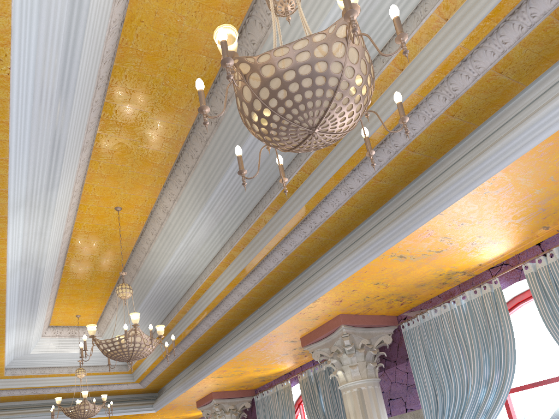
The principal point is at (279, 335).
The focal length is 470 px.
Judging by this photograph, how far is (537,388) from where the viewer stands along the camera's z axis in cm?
564

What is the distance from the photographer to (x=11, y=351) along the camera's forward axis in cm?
896

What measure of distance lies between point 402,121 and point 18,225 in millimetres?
4414

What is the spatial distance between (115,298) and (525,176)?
6948 millimetres

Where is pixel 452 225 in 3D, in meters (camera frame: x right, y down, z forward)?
(1.61, -1.02, 4.33)

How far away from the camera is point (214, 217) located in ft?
18.9

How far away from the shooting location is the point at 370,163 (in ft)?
13.9

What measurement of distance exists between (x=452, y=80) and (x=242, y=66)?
206cm

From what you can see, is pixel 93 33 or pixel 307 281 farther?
pixel 307 281

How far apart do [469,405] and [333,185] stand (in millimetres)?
3103

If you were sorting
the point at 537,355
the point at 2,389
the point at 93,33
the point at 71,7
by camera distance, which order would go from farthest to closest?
the point at 2,389 → the point at 537,355 → the point at 93,33 → the point at 71,7

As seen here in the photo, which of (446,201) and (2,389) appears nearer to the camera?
(446,201)

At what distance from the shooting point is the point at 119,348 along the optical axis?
5300 mm

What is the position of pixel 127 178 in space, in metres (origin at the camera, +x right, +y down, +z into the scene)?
(-1.81, -1.87, 5.55)

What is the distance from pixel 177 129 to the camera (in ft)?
16.2

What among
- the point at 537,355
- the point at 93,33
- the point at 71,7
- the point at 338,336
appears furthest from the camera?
the point at 338,336

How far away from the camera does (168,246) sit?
21.2 ft

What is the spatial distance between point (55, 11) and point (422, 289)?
464cm

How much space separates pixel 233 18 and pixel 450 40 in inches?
70.0

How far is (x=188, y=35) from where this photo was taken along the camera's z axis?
12.9 feet

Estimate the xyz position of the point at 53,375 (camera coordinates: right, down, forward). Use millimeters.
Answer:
(-4862, 871, 10046)

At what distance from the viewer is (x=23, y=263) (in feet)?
19.8

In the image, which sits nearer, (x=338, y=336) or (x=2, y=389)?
(x=338, y=336)
